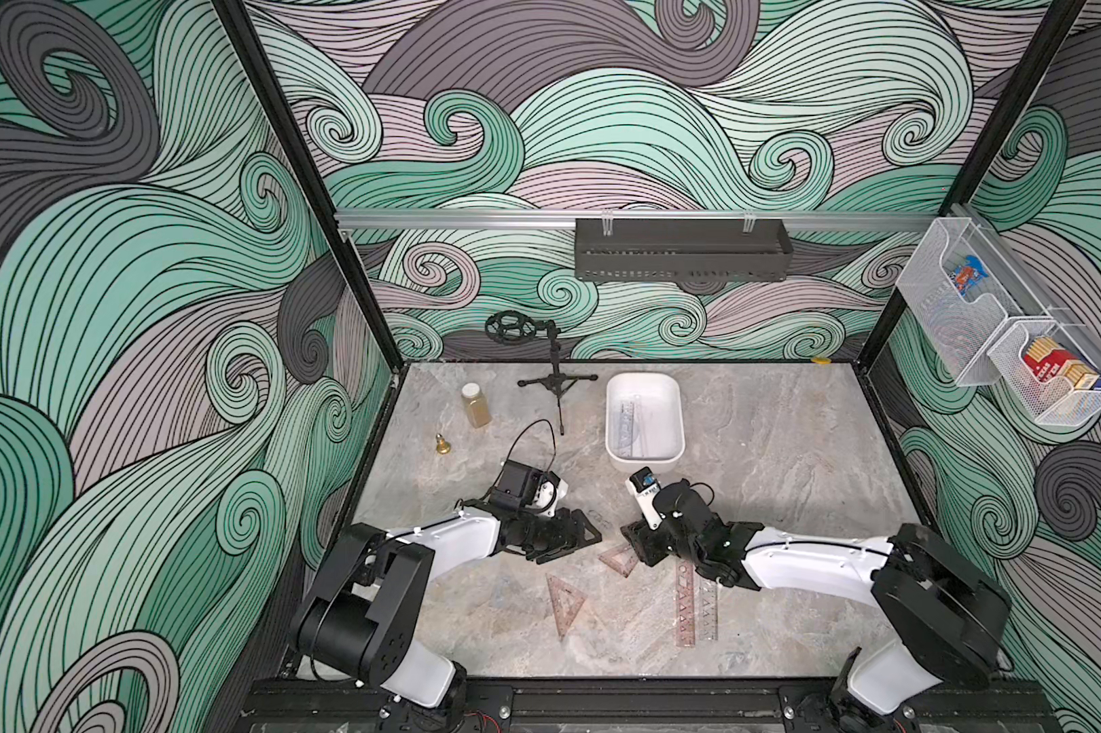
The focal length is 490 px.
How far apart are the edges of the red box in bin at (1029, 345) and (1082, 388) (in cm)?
8.8
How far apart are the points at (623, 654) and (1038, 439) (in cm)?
74.9
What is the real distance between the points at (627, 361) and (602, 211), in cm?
40.0
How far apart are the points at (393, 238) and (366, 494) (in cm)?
53.0
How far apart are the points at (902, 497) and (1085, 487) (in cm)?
30.9
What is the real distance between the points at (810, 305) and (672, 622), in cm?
77.4
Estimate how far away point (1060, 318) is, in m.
0.709
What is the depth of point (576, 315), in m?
1.177
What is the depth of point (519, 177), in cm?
93.0
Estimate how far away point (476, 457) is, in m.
1.060
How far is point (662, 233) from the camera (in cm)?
97.1
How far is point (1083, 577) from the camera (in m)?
0.710
